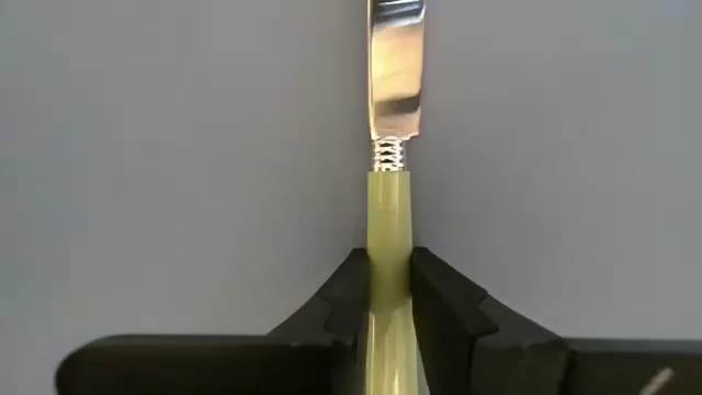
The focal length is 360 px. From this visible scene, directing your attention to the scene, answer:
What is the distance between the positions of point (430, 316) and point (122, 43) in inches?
5.06

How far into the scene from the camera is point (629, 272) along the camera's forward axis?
0.112 meters

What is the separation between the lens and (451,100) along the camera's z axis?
11.0 centimetres

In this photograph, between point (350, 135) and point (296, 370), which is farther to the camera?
point (350, 135)

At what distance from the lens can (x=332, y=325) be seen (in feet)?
0.200

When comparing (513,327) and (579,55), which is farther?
(579,55)

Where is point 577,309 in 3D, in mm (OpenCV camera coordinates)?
(73, 35, 114)

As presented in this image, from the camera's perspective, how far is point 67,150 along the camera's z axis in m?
0.123

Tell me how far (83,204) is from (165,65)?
57 mm

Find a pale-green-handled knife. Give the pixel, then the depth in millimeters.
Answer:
(389, 198), 107 millimeters

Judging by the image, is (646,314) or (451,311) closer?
(451,311)

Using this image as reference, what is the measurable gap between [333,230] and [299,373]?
83 mm

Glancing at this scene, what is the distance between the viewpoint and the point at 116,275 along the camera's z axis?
0.126 meters

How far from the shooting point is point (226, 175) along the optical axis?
119 mm

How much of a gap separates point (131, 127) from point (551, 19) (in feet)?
0.456

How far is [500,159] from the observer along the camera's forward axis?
0.365 feet

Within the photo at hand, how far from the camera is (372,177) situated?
11.0 cm

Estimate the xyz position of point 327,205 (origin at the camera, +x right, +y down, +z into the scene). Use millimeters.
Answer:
(-9, 1, 117)
